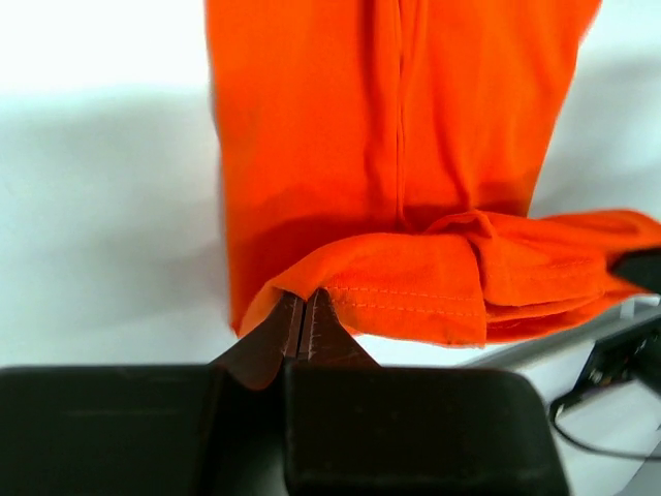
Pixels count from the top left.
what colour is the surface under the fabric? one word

White

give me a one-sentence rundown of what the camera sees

A dark gripper at the bottom is holding the edge of a piece of orange fabric on a white surface, with another dark gripper or arm partly visible at the right.

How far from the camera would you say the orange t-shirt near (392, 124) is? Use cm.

20.1cm.

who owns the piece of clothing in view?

Can't tell from a photo.

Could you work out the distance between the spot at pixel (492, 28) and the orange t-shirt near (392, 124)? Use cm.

6.7cm.

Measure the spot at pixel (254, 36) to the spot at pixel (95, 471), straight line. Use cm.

16.4cm.

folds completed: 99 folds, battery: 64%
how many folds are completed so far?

99 folds

